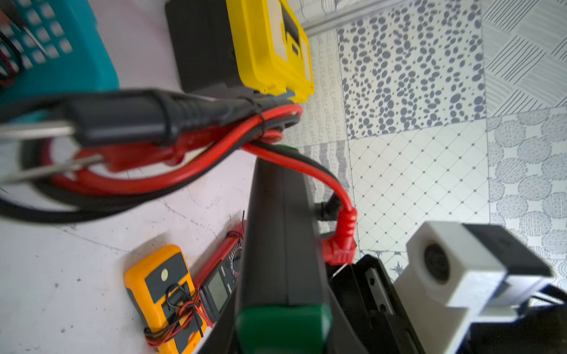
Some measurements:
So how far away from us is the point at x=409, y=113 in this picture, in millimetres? 572
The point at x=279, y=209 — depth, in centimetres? 9.2
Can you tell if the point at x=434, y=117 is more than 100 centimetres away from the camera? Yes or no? no
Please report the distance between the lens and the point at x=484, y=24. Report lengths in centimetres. 49.1
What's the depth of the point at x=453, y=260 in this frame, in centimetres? 9.8
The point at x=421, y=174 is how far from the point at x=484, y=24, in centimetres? 37.2
